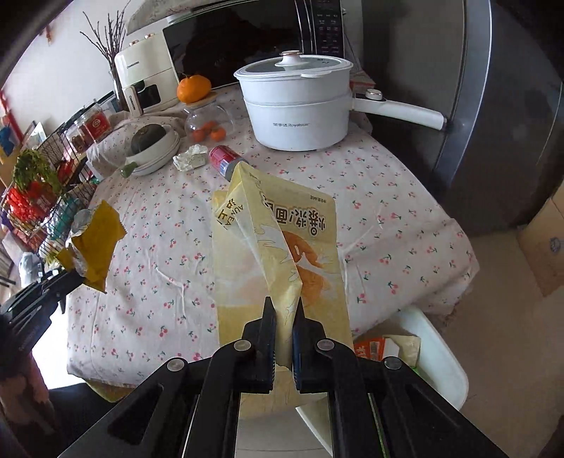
is the surface at (253,91) closer than 0.6m to the camera
A) No
B) Yes
B)

Would the surface at (339,295) be farther from the viewpoint than the surface at (356,163)?
A) No
B) Yes
A)

The surface at (115,284) is how far from the camera?
A) 0.29m
B) 0.14m
A)

Report the depth value at the surface at (304,135).
A) 0.13m
B) 0.22m
C) 0.36m
D) 0.08m
C)

Estimate how far from the lens the surface at (421,220) is.
A) 0.28m
B) 0.62m
A)

Please tell me the depth of the surface at (200,94) as seen from the camera.
A) 0.79m
B) 0.37m
B)

